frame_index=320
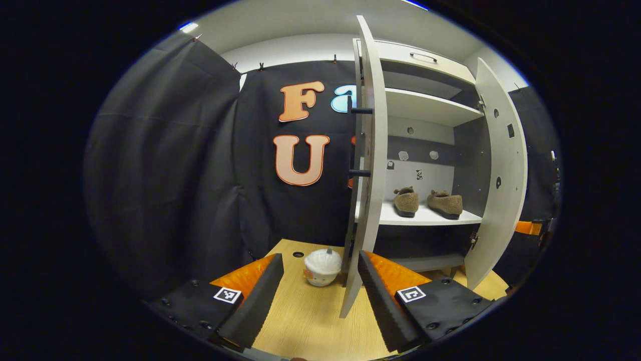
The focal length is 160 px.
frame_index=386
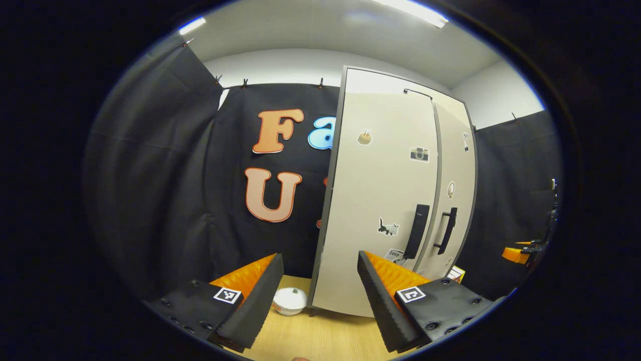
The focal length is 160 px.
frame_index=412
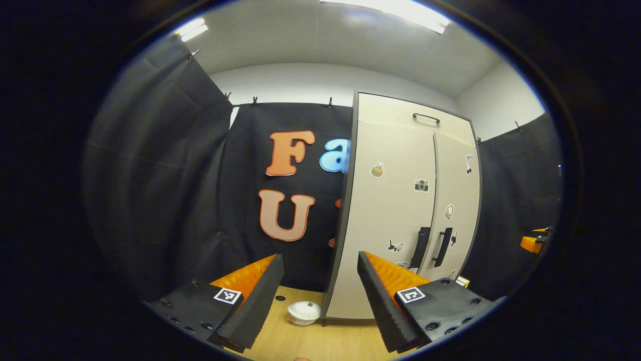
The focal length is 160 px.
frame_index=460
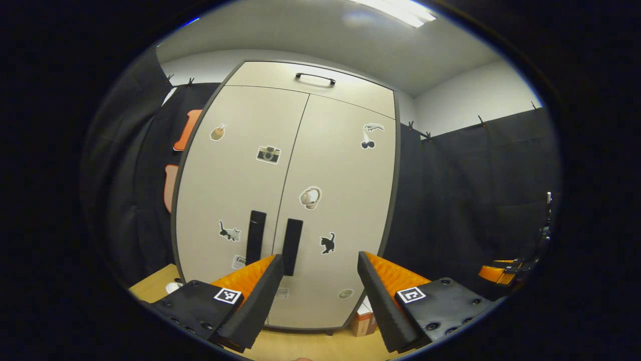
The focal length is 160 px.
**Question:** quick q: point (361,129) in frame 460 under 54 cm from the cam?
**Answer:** Yes.

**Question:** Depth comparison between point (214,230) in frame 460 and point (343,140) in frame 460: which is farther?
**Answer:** Point (343,140) in frame 460.

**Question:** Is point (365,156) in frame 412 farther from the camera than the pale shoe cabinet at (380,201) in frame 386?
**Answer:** Yes.

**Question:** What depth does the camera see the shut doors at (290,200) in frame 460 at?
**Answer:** 32.2 cm.

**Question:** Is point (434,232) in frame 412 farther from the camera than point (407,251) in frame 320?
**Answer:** No.

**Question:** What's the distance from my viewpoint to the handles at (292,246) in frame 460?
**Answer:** 29.9 cm.

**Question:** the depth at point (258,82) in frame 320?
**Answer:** 86.5 cm.

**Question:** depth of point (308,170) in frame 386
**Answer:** 83.1 cm.

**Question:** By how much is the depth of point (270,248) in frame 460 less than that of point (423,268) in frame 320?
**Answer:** 14.1 cm.

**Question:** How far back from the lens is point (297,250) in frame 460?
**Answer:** 29.9 cm.

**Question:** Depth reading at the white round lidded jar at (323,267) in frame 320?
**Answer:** 52.6 cm.

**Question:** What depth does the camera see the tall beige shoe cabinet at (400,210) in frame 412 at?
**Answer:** 41.7 cm.

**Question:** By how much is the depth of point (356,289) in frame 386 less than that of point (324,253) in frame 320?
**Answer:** 16.1 cm.

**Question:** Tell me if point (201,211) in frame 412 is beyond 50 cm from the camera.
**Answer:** Yes.

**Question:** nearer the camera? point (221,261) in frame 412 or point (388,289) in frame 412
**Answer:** Point (388,289) in frame 412.

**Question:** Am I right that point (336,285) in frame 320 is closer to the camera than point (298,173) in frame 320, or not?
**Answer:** Yes.

